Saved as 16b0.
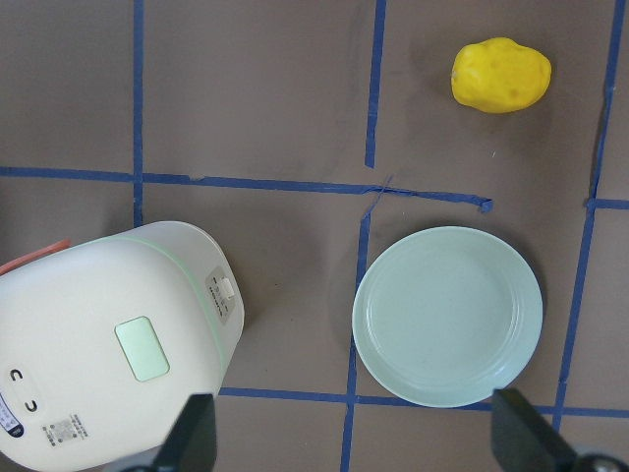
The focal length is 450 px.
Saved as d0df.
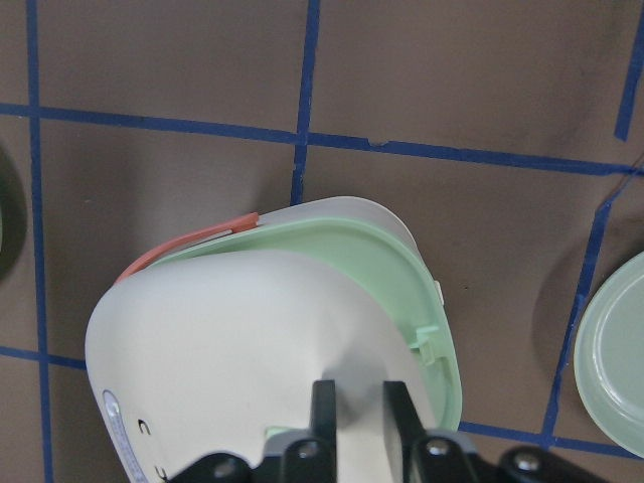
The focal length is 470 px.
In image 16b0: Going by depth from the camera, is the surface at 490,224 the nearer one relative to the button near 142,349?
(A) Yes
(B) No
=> B
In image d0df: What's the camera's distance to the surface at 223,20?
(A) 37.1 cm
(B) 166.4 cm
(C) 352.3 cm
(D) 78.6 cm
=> A
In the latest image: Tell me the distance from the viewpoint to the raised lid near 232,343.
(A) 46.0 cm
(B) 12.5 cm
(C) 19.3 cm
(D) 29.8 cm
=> C
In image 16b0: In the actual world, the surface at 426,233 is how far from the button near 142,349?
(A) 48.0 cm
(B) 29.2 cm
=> B
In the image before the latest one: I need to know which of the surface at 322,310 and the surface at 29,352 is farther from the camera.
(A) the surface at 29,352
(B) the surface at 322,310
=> B
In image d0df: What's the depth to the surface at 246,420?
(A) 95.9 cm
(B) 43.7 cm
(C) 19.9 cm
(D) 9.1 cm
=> C
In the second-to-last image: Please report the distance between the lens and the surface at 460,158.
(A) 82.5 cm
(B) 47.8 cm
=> B
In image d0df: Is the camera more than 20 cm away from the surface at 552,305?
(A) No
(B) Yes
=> B
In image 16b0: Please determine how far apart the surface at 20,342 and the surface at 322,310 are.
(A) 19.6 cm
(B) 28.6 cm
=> B
